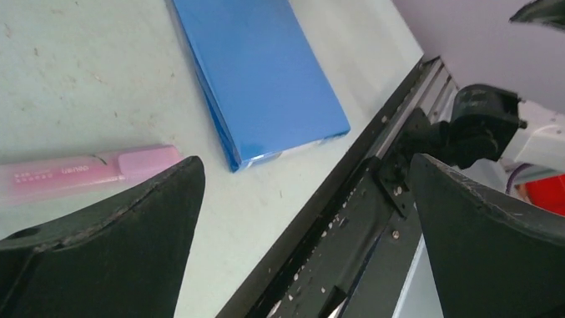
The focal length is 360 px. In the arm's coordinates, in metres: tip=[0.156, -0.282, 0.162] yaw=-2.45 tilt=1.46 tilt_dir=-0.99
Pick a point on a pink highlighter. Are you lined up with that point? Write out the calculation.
Pink highlighter: pixel (17, 184)
Spot straight below the gripper: (156, 230)
Error right in the image ≈ -0.086 m
Error up in the image ≈ 0.009 m
Image right, in the arm's axes = (cos(yaw), sin(yaw)) = (cos(-2.45), sin(-2.45)) = (-0.770, -0.638)
Image up, in the arm's axes = (-sin(yaw), cos(yaw)) = (0.638, -0.770)
Move = error right * image right + error up * image up = -0.086 * (-0.770, -0.638) + 0.009 * (0.638, -0.770) = (0.072, 0.048) m
Goal = tip + move = (0.156, -0.282) + (0.072, 0.048) = (0.228, -0.234) m
Distance to move = sqrt(0.072^2 + 0.048^2) = 0.087 m
Lined up (within 0.02 m)? 0.087 >= 0.02, so no
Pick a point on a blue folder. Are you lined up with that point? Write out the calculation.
Blue folder: pixel (277, 113)
Spot straight below the gripper: (156, 230)
Error right in the image ≈ 0.086 m
Error up in the image ≈ 0.122 m
Image right, in the arm's axes = (cos(yaw), sin(yaw)) = (cos(-2.45), sin(-2.45)) = (-0.770, -0.638)
Image up, in the arm's axes = (-sin(yaw), cos(yaw)) = (0.638, -0.770)
Move = error right * image right + error up * image up = 0.086 * (-0.770, -0.638) + 0.122 * (0.638, -0.770) = (0.012, -0.149) m
Goal = tip + move = (0.156, -0.282) + (0.012, -0.149) = (0.168, -0.431) m
Distance to move = sqrt(0.012^2 + (-0.149)^2) = 0.149 m
Lined up (within 0.02 m)? 0.149 >= 0.02, so no
